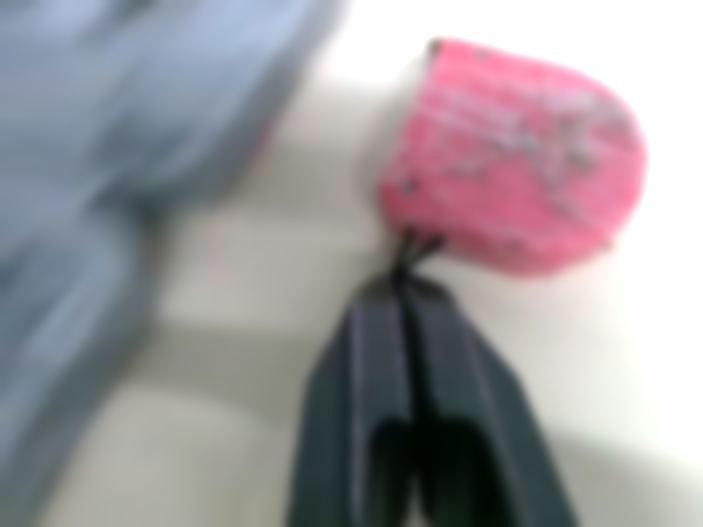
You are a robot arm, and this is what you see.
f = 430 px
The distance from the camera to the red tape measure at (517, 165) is 9.7 cm.
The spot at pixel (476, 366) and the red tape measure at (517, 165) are 5.3 cm apart.
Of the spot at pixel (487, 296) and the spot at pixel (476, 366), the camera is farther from the spot at pixel (487, 296).
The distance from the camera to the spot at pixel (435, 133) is 10.1 cm.
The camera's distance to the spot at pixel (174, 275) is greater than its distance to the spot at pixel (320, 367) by 3.4 cm.
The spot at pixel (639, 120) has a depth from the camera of 11.3 cm.
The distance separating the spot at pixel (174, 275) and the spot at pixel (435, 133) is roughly 6.9 cm.
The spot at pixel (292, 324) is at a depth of 9.3 cm.
